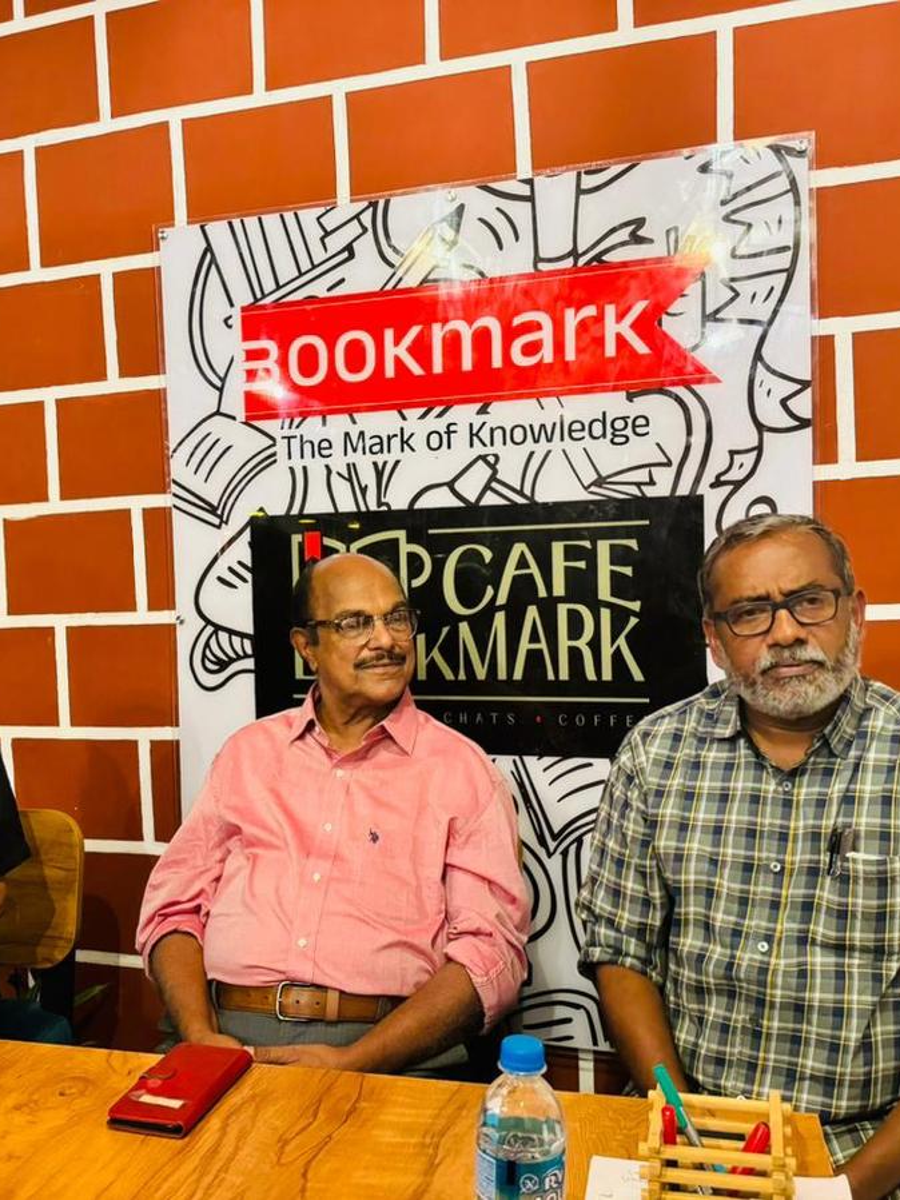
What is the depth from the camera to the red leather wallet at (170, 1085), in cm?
129.5
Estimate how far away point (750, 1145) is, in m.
1.081
